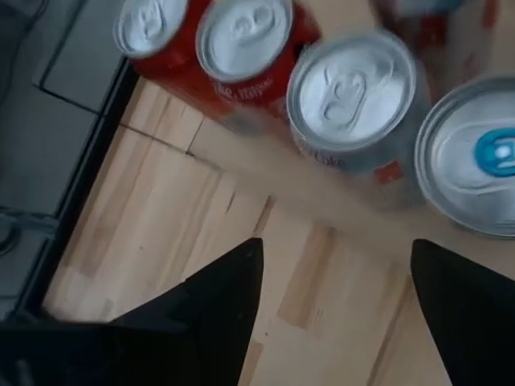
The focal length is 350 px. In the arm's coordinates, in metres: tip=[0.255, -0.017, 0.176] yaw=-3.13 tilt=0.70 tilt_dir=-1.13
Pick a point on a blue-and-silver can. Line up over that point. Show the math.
Blue-and-silver can: pixel (510, 156)
Where the gripper would land: (398, 279)
Gap right in the picture: about 0.053 m
Gap up in the picture: about 0.031 m
Picture right, in the arm's axes = (cos(yaw), sin(yaw)) = (cos(-3.13), sin(-3.13)) = (-1.000, -0.012)
Picture up, in the arm's axes = (-sin(yaw), cos(yaw)) = (0.012, -1.000)
Move = gap right * picture right + gap up * picture up = 0.053 * (-1.000, -0.012) + 0.031 * (0.012, -1.000) = (-0.053, -0.032) m
New position = tip + move = (0.255, -0.017) + (-0.053, -0.032) = (0.202, -0.049) m
Distance to move = sqrt((-0.053)^2 + (-0.032)^2) = 0.062 m
Lined up before the move (within 0.02 m)? 0.062 >= 0.02, so no
